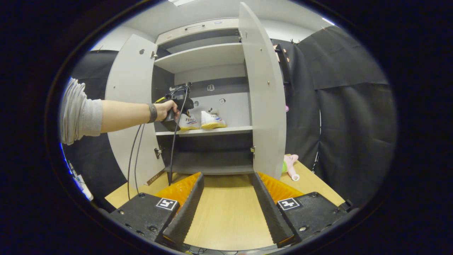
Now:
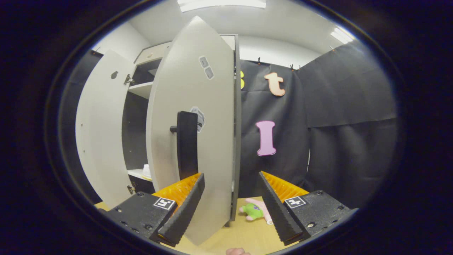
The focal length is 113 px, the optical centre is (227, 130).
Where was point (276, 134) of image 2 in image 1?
[287, 95]
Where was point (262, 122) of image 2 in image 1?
hidden
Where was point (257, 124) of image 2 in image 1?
hidden
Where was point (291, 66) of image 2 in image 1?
[291, 40]
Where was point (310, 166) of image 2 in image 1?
[323, 127]
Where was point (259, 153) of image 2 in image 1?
hidden
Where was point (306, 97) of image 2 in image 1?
[309, 64]
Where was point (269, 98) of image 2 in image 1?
hidden
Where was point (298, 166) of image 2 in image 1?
[311, 126]
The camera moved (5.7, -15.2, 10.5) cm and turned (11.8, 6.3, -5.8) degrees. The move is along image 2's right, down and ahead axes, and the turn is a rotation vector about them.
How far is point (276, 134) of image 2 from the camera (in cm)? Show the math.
Match in image 1: (287, 95)
Lens distortion: too large to triangulate
Estimated depth ≈ 89.0 cm
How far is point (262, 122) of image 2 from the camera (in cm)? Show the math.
Match in image 1: hidden, so can't triangulate
Estimated depth ≈ 89.6 cm
